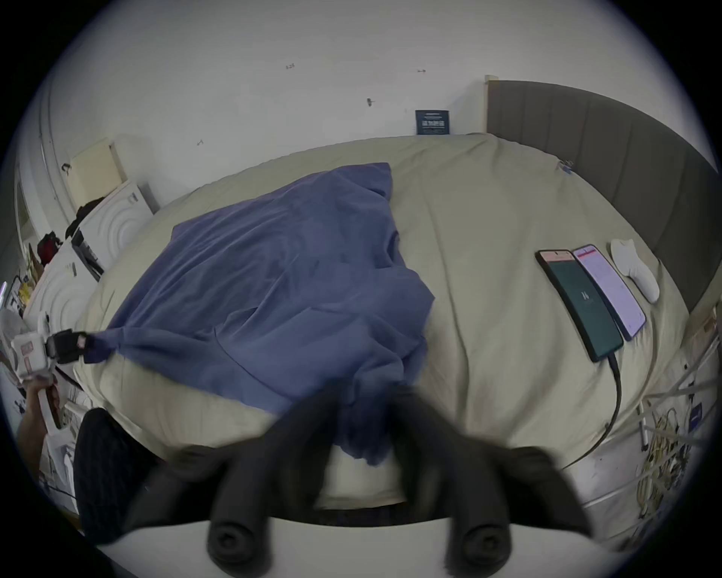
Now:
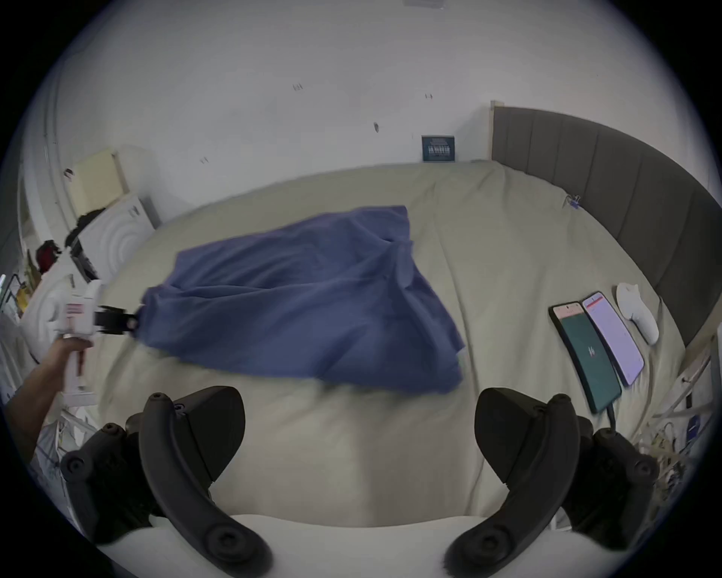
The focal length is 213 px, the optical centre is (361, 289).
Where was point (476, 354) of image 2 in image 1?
[457, 297]
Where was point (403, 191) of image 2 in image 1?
[391, 157]
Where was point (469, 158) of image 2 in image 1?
[464, 131]
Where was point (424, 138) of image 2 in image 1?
[418, 112]
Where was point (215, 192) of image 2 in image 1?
[211, 173]
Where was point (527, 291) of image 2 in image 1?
[512, 239]
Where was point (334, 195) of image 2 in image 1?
[324, 164]
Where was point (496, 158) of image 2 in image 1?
[491, 130]
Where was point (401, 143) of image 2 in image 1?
[395, 117]
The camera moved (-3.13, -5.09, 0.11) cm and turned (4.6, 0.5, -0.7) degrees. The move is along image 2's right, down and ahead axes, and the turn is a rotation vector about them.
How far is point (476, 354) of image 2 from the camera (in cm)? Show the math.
Match in image 1: (457, 297)
Lens distortion: too large to triangulate
Estimated depth ≈ 21.0 cm
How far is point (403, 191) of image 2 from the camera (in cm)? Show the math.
Match in image 1: (391, 157)
Lens distortion: too large to triangulate
Estimated depth ≈ 53.8 cm
